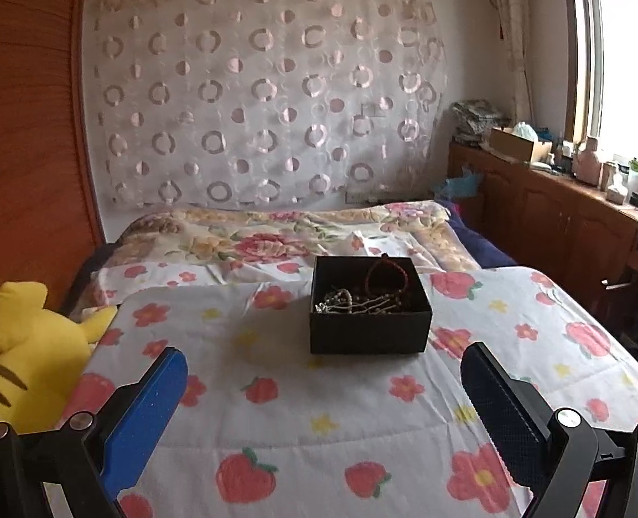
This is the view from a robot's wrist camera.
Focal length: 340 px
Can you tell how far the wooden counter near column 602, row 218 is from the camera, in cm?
104.9 centimetres
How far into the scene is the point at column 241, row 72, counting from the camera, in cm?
176.8 centimetres
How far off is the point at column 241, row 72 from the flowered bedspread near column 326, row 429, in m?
2.008 metres
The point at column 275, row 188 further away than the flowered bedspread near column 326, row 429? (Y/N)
Y
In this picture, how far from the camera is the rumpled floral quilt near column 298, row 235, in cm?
129.5 centimetres
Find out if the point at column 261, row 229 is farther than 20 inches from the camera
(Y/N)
Y
